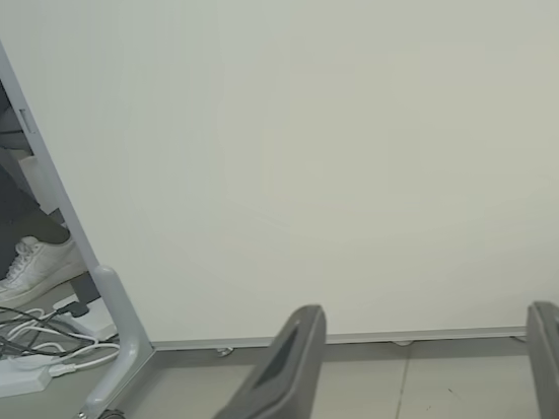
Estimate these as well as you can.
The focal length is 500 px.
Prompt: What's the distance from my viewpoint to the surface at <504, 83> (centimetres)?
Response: 65.3 cm

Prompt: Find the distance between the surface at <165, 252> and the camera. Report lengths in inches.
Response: 36.6 in

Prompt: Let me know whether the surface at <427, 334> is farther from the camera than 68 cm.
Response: yes

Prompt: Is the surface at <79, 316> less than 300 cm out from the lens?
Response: yes

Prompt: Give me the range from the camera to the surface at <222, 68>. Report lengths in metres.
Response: 0.766 m

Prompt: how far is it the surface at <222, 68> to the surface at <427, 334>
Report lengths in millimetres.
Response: 535 mm

